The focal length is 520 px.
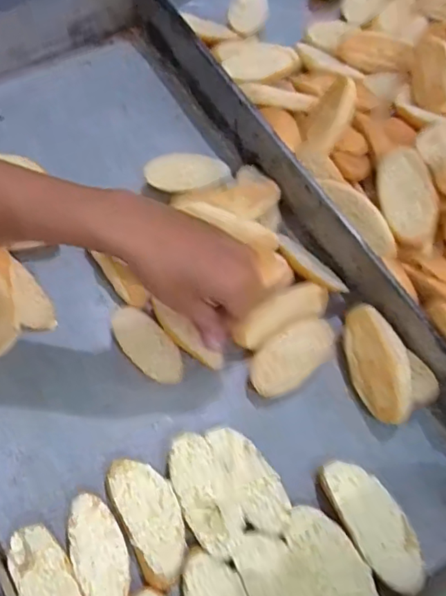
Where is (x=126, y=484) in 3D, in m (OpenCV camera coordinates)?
(-0.073, 0.139, 0.373)

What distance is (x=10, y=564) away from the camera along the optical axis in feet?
1.08

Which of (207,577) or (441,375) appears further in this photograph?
(441,375)

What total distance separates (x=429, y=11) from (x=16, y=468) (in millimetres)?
646

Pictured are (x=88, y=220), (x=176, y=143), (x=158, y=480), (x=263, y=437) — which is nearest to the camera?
(x=88, y=220)

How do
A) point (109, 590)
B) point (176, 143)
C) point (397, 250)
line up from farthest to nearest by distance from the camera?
1. point (176, 143)
2. point (397, 250)
3. point (109, 590)

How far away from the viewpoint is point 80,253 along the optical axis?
46.4 centimetres

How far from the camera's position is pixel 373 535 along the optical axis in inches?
15.40

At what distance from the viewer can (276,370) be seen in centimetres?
43.9

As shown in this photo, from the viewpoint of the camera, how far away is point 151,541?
359 mm

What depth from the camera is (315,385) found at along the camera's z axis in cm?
44.9

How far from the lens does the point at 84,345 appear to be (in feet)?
1.42

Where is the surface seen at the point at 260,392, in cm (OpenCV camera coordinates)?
(2.7, 7.9, 43.7)

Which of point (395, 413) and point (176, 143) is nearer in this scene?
point (395, 413)

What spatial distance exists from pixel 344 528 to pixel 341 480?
0.109 ft

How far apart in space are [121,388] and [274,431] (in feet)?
0.42

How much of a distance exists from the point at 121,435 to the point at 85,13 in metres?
0.44

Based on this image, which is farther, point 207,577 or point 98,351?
point 98,351

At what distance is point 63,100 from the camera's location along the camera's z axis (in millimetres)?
542

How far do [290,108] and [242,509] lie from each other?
37.4 centimetres

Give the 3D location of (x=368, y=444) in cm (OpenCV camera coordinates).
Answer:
(11.2, 11.9, 43.8)

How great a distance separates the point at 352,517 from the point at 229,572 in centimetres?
9.9

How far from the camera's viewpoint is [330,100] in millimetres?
504
